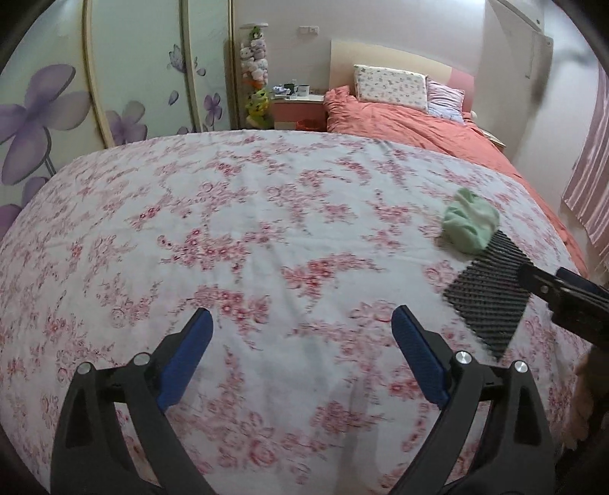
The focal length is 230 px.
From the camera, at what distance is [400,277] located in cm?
16.8

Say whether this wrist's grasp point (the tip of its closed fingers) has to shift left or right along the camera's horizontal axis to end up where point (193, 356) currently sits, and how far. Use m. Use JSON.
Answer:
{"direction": "left", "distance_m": 0.047}

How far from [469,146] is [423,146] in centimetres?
56.6

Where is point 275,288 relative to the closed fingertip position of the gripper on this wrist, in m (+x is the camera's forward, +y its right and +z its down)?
(0.028, -0.019, -0.008)

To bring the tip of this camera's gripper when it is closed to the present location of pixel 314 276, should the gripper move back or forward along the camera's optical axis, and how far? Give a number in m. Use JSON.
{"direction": "forward", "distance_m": 0.036}

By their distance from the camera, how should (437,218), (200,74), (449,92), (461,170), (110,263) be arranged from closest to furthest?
1. (110,263)
2. (437,218)
3. (461,170)
4. (200,74)
5. (449,92)

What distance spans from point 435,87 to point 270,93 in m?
1.504

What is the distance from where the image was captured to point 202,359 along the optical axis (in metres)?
0.121

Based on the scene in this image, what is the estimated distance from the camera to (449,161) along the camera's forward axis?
326 mm

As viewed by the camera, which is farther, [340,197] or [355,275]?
[340,197]

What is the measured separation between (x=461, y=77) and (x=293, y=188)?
8.237 ft

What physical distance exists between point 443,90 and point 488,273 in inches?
90.16

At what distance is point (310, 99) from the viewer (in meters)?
1.614

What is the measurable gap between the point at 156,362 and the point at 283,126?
79.29 inches

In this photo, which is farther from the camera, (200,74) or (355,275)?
(200,74)

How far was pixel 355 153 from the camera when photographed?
30.4 cm

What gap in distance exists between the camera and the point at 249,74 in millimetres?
1545

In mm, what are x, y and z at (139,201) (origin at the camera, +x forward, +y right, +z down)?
(224, -194, -57)

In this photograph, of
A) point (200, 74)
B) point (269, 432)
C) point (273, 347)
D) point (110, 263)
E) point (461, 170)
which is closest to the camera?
point (269, 432)

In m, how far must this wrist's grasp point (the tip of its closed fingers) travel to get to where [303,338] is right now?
0.020

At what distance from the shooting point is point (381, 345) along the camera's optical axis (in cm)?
13.2

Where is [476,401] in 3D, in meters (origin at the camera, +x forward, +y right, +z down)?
(0.044, 0.052, 0.046)

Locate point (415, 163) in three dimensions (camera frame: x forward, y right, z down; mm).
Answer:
(301, 164, -126)

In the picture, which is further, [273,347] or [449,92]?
[449,92]

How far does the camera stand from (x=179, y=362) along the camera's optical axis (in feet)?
0.240

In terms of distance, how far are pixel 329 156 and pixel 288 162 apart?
59 mm

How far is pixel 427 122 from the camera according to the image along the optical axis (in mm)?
1391
